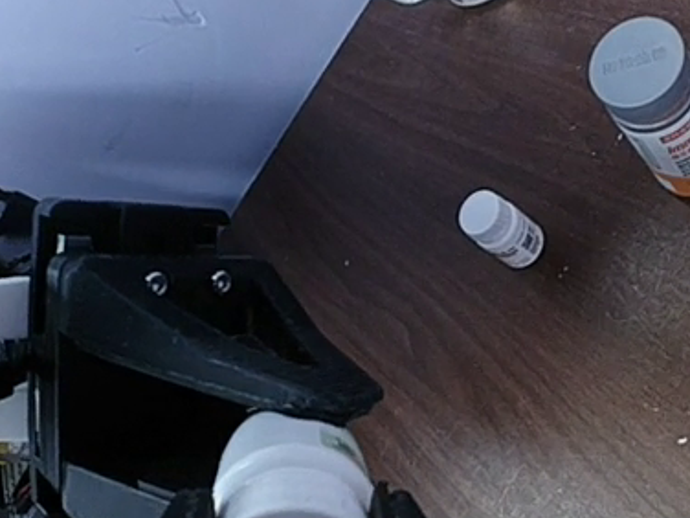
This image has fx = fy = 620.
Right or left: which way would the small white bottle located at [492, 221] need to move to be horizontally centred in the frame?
Left.
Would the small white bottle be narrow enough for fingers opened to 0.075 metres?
Yes.
